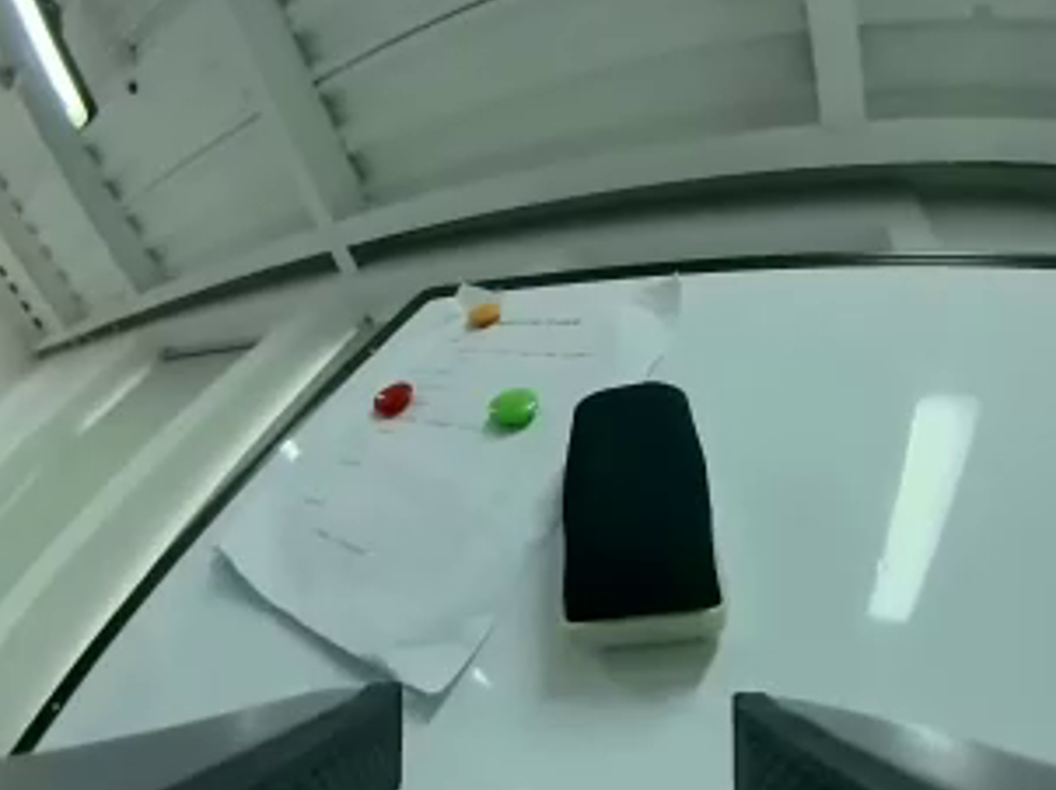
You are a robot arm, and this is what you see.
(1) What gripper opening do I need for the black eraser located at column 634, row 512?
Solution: 5.3cm
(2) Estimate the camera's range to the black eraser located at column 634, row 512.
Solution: 17.9cm
